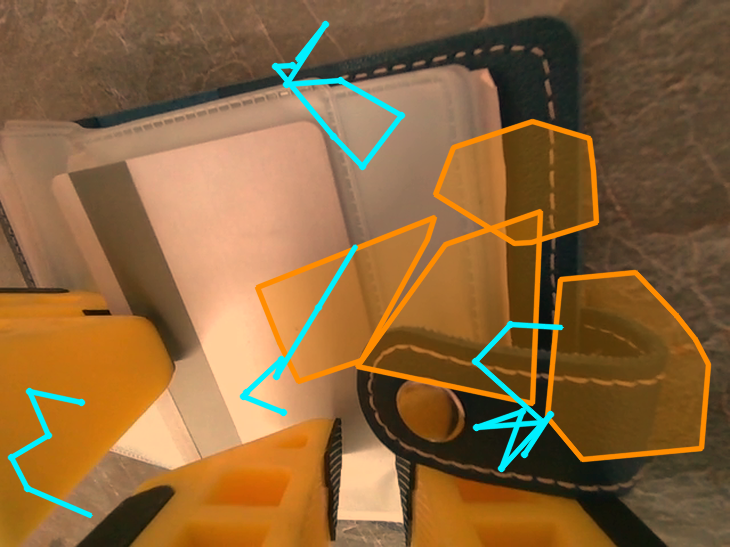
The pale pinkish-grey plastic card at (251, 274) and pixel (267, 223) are 1.1 cm apart.
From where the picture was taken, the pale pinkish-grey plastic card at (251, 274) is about 8.2 cm away.
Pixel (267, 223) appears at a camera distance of 7.7 cm.
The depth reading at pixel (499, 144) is 6.2 cm.
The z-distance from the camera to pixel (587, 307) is 6.8 cm.
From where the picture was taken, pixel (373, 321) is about 7.8 cm away.
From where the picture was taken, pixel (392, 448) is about 6.5 cm away.
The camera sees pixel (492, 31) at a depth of 5.9 cm.
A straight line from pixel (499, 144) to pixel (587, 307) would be 2.9 cm long.
